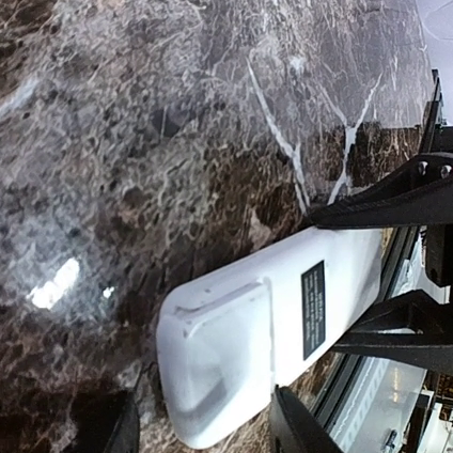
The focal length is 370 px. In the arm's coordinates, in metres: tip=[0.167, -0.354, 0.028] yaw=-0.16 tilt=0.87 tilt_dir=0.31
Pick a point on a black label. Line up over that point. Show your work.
Black label: at (313, 278)
Where the gripper would land: (200, 403)
Gap right in the picture ≈ 0.055 m
Gap up in the picture ≈ 0.026 m
Picture right, in the arm's axes = (cos(yaw), sin(yaw)) = (cos(-0.16), sin(-0.16)) = (0.987, -0.159)
Picture up, in the arm's axes = (-sin(yaw), cos(yaw)) = (0.159, 0.987)
Move = gap right · picture right + gap up · picture up = 0.055 · (0.987, -0.159) + 0.026 · (0.159, 0.987) = (0.058, 0.017) m
Goal = tip + move = (0.167, -0.354) + (0.058, 0.017) = (0.225, -0.337) m
Distance to move = √(0.058² + 0.017²) = 0.060 m
Lined up already (within 0.02 m)? 0.060 ≥ 0.02, so no
